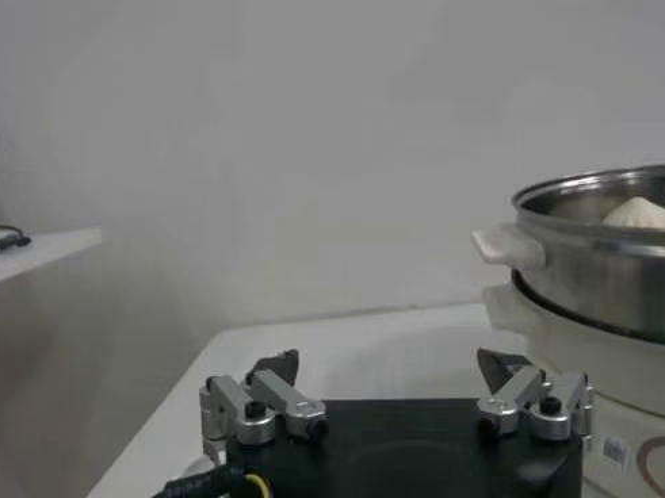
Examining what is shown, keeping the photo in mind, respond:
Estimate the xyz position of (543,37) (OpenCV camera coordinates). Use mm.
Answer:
(301, -301, 610)

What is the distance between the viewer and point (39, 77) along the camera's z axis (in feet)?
2.304

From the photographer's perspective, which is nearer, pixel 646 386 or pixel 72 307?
pixel 646 386

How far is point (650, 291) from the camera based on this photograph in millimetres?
253

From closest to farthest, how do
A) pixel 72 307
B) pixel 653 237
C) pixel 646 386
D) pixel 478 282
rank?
pixel 653 237 < pixel 646 386 < pixel 478 282 < pixel 72 307

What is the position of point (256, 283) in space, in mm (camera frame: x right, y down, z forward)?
(-125, 58, 759)

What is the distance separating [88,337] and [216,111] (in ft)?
1.529

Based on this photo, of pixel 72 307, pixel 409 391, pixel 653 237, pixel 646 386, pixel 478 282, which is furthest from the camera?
pixel 72 307

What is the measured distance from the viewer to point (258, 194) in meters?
0.717

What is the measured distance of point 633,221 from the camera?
39.7 cm

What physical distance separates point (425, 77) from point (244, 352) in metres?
0.486

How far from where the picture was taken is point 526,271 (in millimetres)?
356

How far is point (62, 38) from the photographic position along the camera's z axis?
68.3 centimetres

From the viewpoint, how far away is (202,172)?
717mm

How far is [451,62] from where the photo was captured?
0.634m

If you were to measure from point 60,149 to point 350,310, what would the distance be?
0.527 m

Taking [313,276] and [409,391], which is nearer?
[409,391]

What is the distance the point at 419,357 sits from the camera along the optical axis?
57.9 cm

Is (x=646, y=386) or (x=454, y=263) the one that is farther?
(x=454, y=263)

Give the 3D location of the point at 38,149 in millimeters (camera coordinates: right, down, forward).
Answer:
(-461, -157, 734)

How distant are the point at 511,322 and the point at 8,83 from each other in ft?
2.596

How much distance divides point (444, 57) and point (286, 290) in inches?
17.25

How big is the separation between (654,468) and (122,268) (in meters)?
0.764
